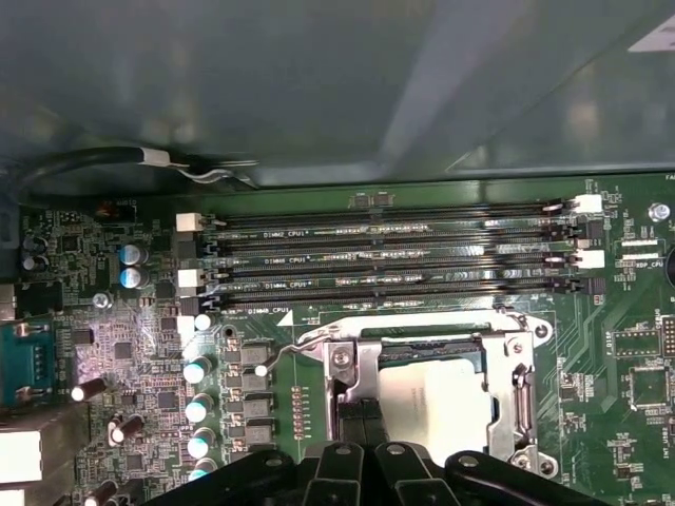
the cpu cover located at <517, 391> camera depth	164 millimeters
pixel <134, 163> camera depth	122 millimeters
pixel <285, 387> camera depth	168 millimeters
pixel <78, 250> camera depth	167 millimeters
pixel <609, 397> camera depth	171 millimeters
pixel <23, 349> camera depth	158 millimeters
